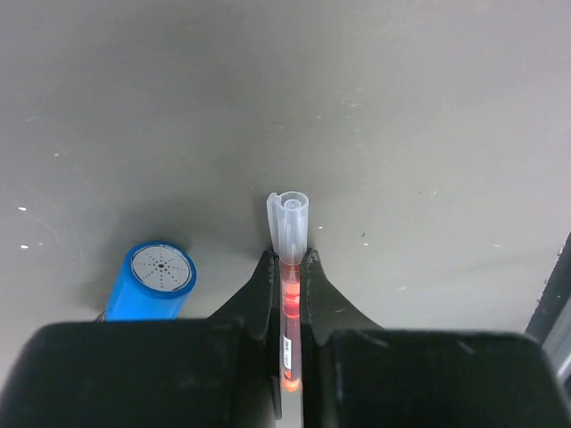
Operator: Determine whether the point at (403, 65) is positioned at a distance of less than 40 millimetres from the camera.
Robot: No.
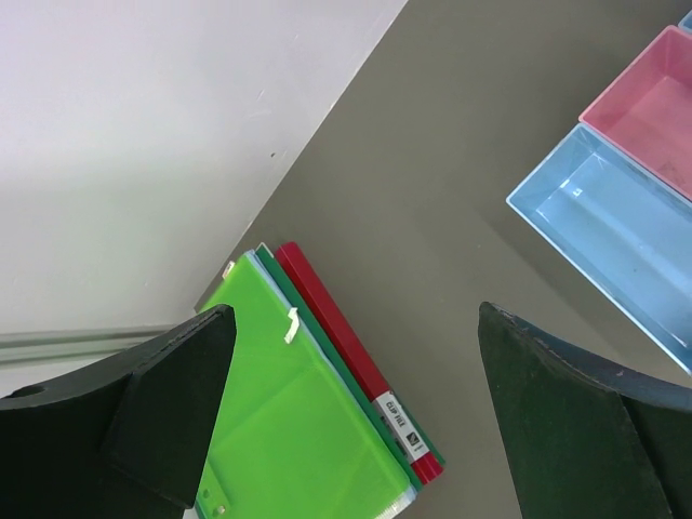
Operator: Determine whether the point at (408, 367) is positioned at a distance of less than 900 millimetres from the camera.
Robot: Yes.
